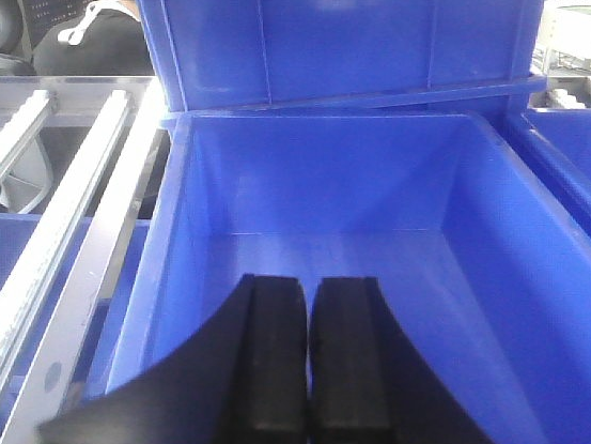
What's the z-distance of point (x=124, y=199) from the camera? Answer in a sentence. Point (x=124, y=199) has a depth from the camera of 69.0 cm.
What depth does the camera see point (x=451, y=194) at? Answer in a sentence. Point (x=451, y=194) lies at roughly 65.7 cm from the camera.
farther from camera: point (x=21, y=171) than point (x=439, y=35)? Yep
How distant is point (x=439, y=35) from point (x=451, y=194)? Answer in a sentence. The actual distance between point (x=451, y=194) and point (x=439, y=35) is close to 19.2 cm.
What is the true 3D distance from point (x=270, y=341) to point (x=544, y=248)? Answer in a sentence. The distance separating point (x=270, y=341) and point (x=544, y=248) is roughly 42.3 cm.
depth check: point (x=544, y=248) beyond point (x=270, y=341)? Yep
